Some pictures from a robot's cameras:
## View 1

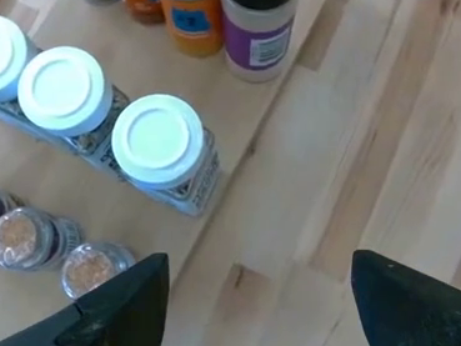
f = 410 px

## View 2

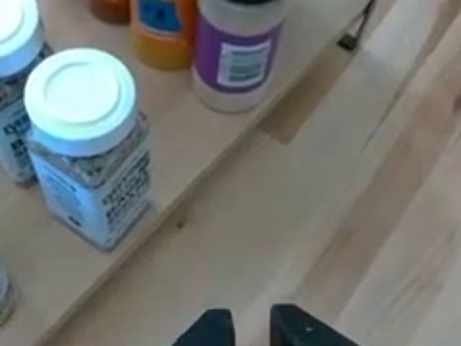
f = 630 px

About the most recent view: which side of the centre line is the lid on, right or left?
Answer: left
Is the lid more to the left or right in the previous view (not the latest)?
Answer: left
